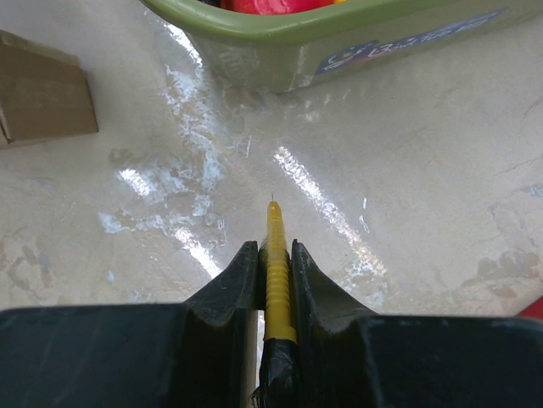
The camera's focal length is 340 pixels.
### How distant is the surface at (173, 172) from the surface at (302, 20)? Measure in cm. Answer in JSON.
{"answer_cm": 20.2}

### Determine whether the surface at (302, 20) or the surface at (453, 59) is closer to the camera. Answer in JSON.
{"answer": "surface at (302, 20)"}

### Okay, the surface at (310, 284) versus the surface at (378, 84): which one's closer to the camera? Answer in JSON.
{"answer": "surface at (310, 284)"}

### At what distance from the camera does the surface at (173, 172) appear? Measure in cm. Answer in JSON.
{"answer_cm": 29.2}

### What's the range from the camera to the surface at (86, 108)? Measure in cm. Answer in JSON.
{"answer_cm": 27.3}

